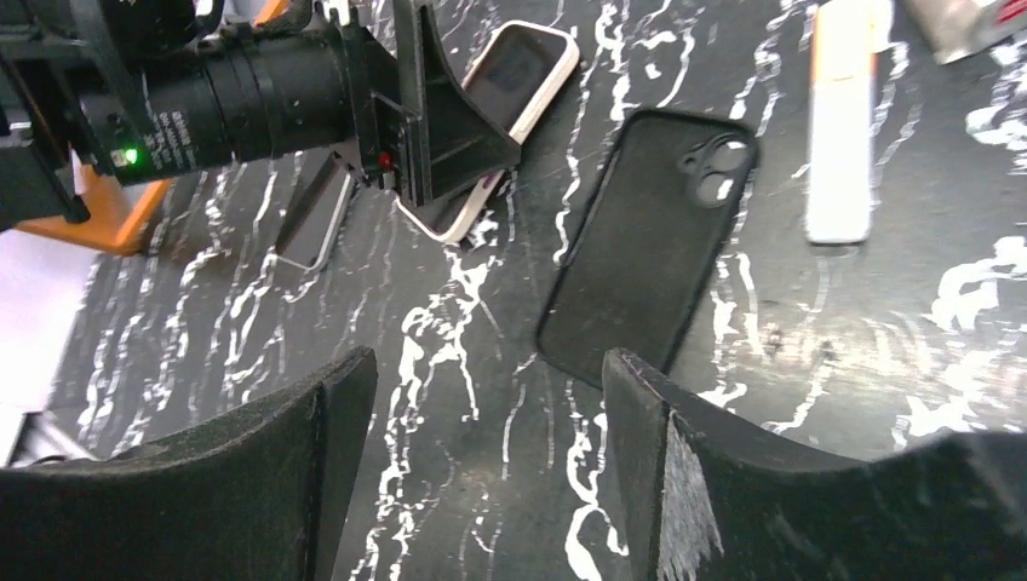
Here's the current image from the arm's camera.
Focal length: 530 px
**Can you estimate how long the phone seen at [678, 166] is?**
~15.3 cm

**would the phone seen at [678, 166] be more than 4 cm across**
yep

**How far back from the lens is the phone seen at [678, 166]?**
~27.7 cm

